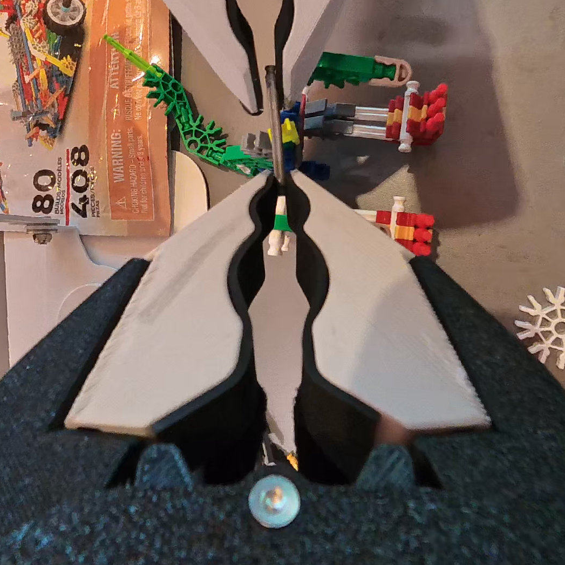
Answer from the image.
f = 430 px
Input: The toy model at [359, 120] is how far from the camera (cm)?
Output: 22.0 cm
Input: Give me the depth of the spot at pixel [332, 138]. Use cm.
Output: 22.0 cm
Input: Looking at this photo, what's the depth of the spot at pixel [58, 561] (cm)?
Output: 5.1 cm
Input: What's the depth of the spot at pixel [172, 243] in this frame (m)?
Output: 0.100 m
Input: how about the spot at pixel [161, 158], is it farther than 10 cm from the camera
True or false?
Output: true
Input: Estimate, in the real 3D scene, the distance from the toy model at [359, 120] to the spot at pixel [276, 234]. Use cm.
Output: 8.2 cm
